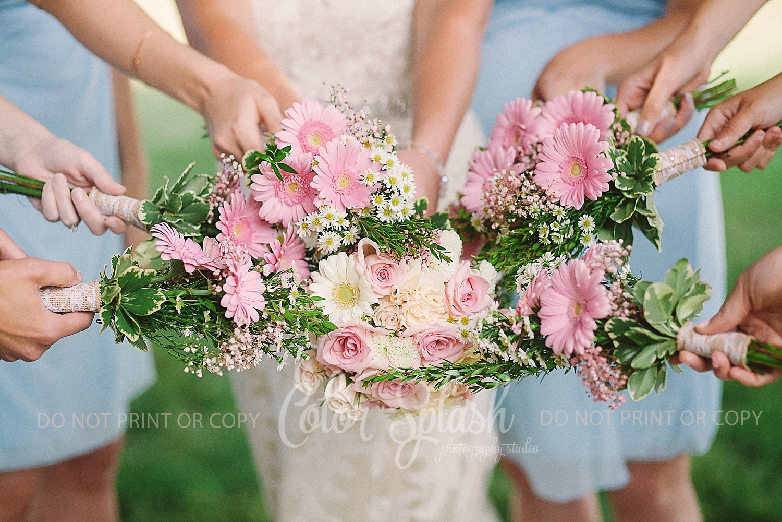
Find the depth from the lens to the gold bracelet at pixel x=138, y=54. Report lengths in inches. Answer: 48.2 inches, roughly.
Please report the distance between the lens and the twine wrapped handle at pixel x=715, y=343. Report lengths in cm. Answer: Maybe 90.1 centimetres.
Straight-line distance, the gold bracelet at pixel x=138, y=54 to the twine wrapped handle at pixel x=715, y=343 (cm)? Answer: Roughly 74.6 centimetres.
